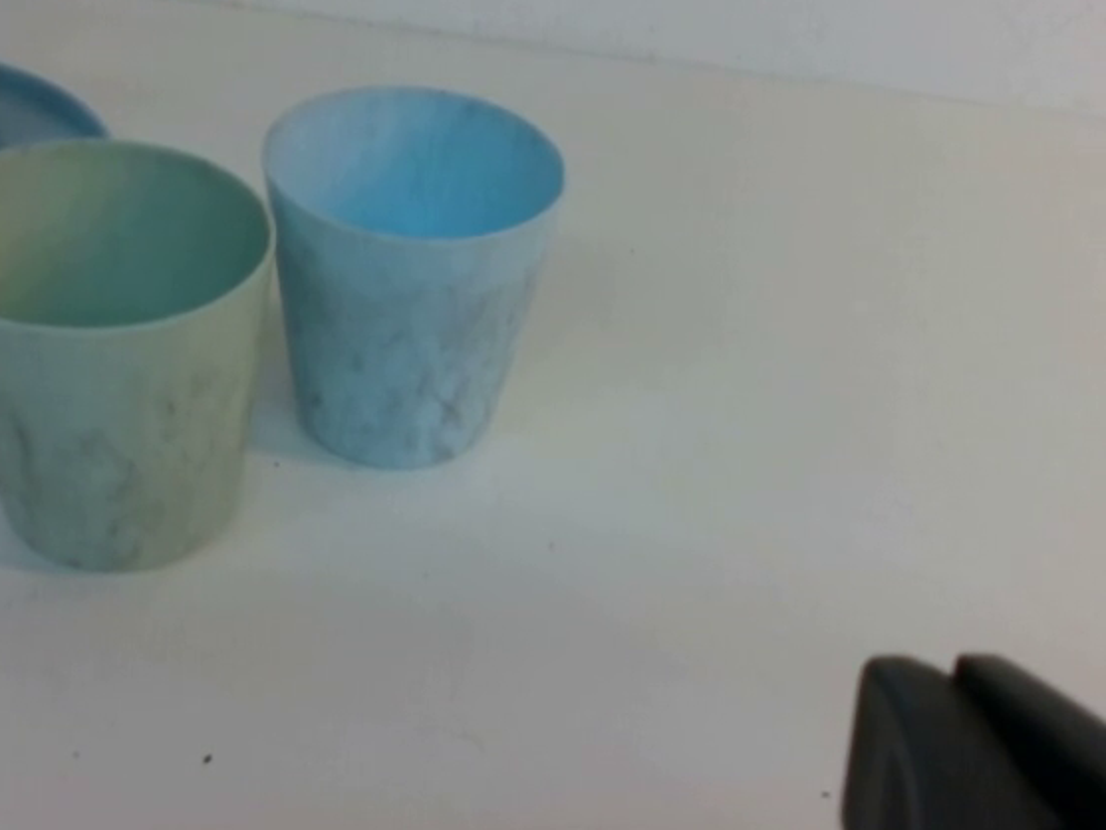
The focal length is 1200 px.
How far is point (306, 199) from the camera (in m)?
0.327
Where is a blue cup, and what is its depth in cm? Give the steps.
Location: (415, 195)
Edges: (414, 88), (414, 465)
Apparent size = 465 - 88 = 377 px
Actual size ~ 10.7 cm
Distance from the camera = focal length * actual size / apparent size = 1200 * 10.7 / 377 = 34.1 cm
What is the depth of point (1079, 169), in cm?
54.5
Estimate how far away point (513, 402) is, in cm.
38.3
